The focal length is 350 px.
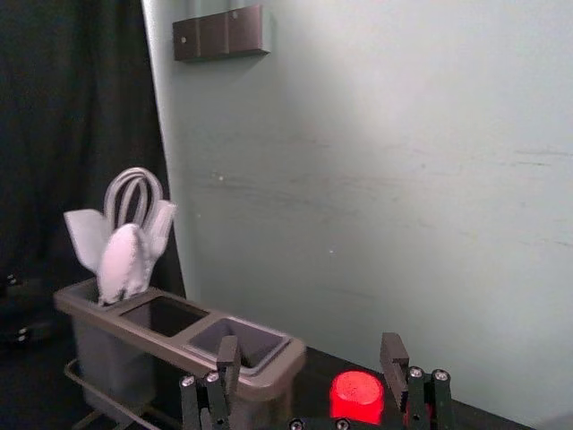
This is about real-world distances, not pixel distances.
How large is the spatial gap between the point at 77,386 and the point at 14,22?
0.722 metres

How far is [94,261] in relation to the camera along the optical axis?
0.337 metres

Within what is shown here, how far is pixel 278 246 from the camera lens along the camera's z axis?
871 mm

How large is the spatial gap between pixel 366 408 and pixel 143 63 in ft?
3.001

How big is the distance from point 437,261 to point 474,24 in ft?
1.369

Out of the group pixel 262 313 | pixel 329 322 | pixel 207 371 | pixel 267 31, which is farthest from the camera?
pixel 262 313

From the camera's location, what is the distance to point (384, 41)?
0.649 m

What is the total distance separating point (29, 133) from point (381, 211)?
0.774 meters

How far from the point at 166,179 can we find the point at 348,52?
1.764 feet

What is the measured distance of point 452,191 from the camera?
644 mm

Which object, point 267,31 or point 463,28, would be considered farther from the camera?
point 267,31

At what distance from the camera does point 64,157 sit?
82.3 cm

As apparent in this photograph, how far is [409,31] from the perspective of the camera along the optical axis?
62.3 centimetres

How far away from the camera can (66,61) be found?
2.585 ft

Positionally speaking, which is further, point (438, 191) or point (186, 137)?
point (186, 137)

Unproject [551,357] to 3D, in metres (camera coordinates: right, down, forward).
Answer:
(0.472, 0.252, 0.620)

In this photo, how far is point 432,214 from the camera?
26.37 inches

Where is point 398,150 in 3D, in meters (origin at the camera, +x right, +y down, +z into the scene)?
(0.217, -0.127, 0.677)

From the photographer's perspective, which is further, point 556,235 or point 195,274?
point 195,274

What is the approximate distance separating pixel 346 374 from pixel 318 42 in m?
0.666

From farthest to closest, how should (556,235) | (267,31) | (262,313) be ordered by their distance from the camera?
(262,313)
(267,31)
(556,235)

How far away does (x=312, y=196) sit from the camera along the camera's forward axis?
79.5cm

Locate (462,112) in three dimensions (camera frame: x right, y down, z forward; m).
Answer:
(0.307, -0.180, 0.609)
